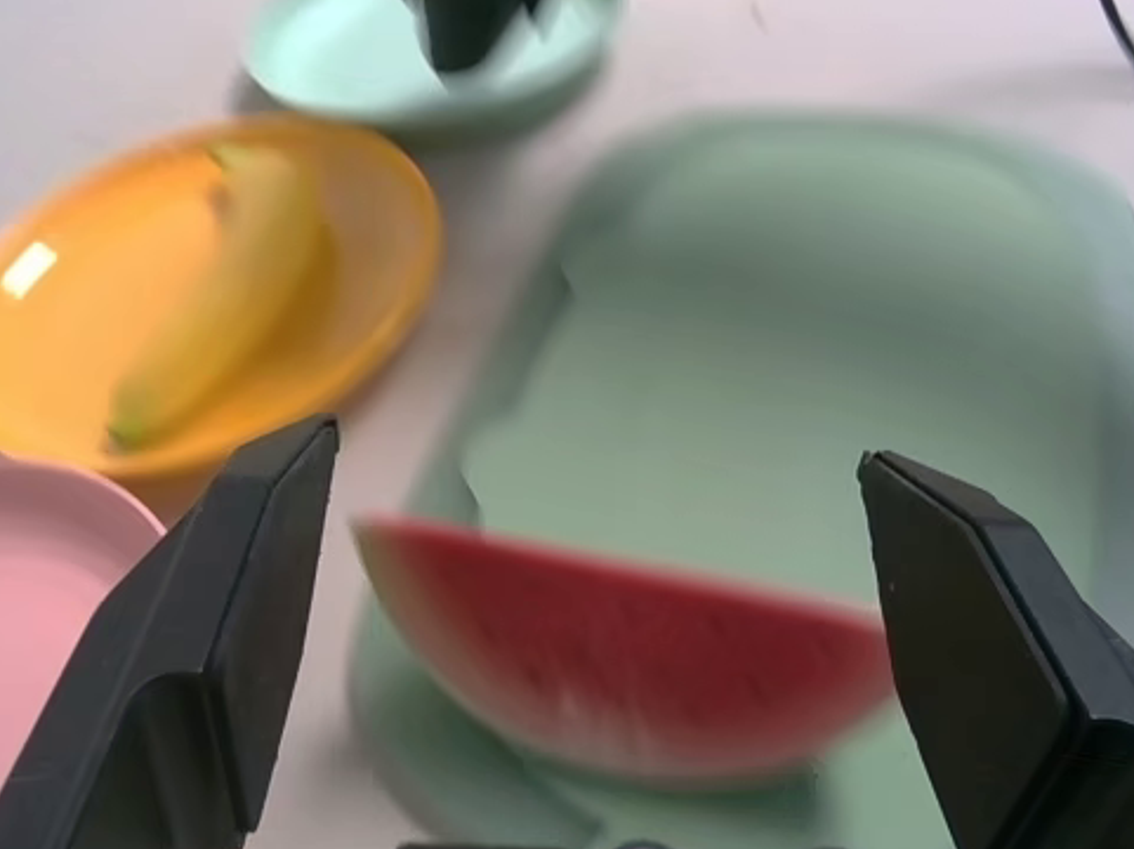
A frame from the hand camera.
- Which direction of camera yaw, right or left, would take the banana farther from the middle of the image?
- right
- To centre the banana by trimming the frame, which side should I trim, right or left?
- right
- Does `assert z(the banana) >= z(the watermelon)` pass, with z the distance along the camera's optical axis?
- yes
